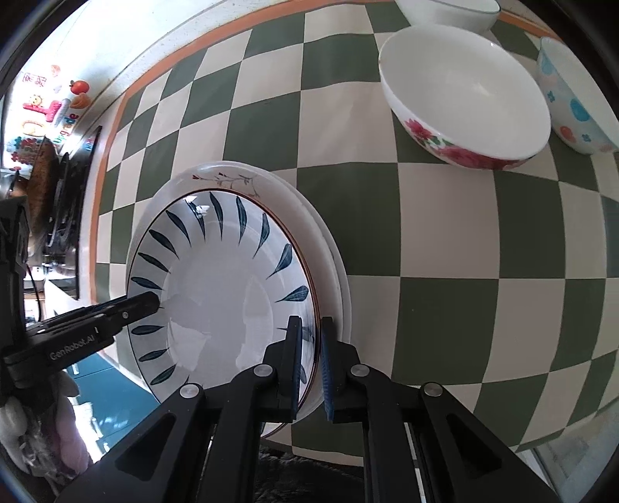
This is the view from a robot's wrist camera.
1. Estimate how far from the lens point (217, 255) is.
About 6.4 inches.
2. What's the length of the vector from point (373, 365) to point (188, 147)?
About 10.4 inches.
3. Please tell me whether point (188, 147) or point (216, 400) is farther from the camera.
Point (188, 147).
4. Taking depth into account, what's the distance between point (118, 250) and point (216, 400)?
About 11.7 inches.
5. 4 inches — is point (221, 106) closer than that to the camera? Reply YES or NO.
NO.
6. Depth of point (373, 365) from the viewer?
About 6.0 inches.
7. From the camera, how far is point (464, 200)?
About 5.2 inches.
